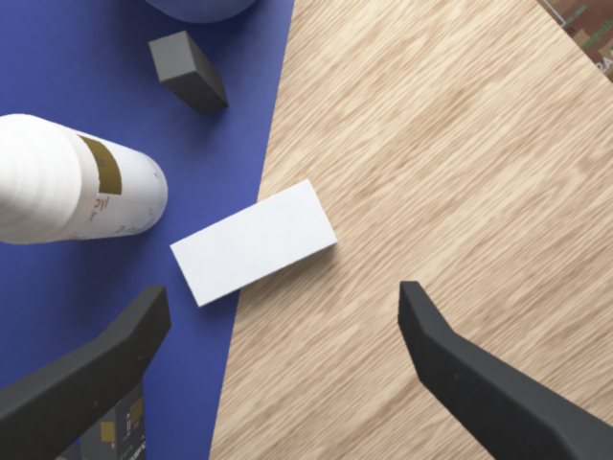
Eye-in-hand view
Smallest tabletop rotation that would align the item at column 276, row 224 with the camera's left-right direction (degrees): 25
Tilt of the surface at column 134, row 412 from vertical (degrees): 0
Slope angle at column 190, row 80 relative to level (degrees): 90
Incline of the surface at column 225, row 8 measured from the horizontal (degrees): 80
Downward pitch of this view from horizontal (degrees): 86
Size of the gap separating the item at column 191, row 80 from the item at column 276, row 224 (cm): 7.9
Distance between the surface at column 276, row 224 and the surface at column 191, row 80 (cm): 10.6
